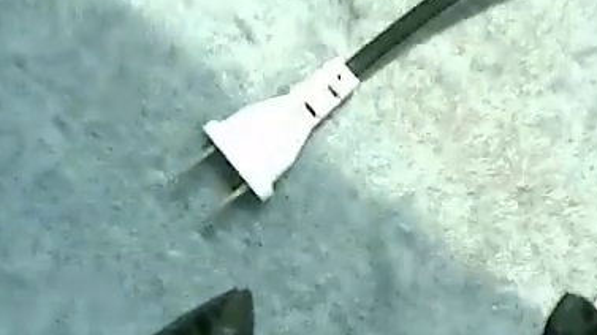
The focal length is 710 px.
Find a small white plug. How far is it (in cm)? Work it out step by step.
Location: (263, 138)
Endpoints: (232, 165), (350, 72)
Span in the image = sqrt((350 - 232)**2 + (165 - 72)**2) = 150 px
True span ~ 4.0 cm
Distance = focal length * true span / span in the image = 710 * 4.0 / 150 = 18.9 cm
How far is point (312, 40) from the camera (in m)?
0.185
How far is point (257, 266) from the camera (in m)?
0.187
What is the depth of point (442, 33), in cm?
18.6
